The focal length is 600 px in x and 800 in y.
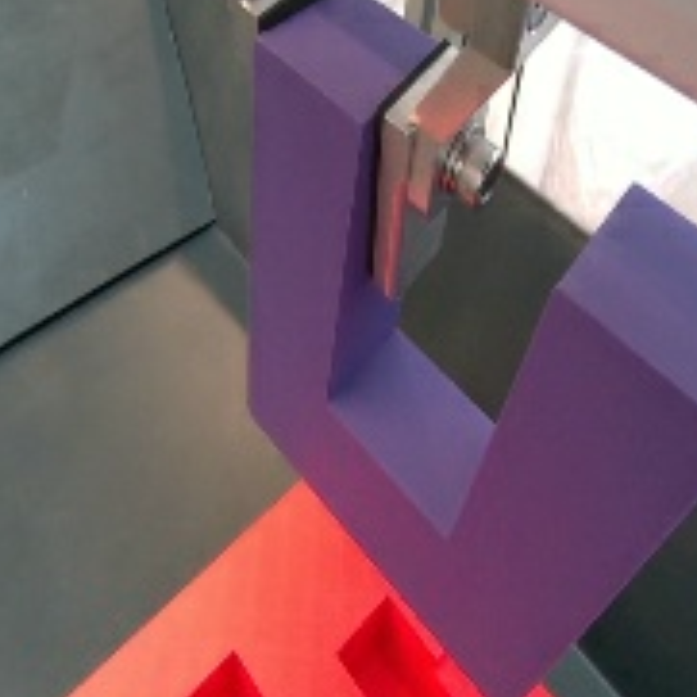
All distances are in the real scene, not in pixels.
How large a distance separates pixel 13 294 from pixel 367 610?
0.983ft

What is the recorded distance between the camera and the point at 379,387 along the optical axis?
163 millimetres

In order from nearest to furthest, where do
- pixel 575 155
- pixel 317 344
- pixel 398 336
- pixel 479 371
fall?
1. pixel 317 344
2. pixel 398 336
3. pixel 479 371
4. pixel 575 155

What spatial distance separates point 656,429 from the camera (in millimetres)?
94

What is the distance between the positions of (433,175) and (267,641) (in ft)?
0.690

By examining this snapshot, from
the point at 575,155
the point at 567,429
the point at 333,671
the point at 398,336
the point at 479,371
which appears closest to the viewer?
the point at 567,429

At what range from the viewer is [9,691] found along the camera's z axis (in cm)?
29.6

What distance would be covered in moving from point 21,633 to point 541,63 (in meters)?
0.409

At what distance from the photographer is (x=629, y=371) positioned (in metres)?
0.093

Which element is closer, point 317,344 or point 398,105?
point 398,105

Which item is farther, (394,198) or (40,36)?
(40,36)

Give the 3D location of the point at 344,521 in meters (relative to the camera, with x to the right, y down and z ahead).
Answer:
(-0.001, 0.038, 0.178)

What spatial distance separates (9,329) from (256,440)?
7.32 inches

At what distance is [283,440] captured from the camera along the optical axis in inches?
7.22

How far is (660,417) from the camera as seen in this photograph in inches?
3.65

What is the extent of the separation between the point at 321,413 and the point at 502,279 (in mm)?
198

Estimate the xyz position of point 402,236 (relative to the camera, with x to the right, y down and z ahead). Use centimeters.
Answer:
(1.1, -1.8, 12.7)

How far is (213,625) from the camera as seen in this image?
0.273 meters

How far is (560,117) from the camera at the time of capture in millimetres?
404

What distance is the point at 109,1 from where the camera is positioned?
0.459m

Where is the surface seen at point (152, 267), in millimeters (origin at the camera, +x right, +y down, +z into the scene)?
(-155, -48, 465)

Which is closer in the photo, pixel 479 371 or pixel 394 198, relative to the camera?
pixel 394 198
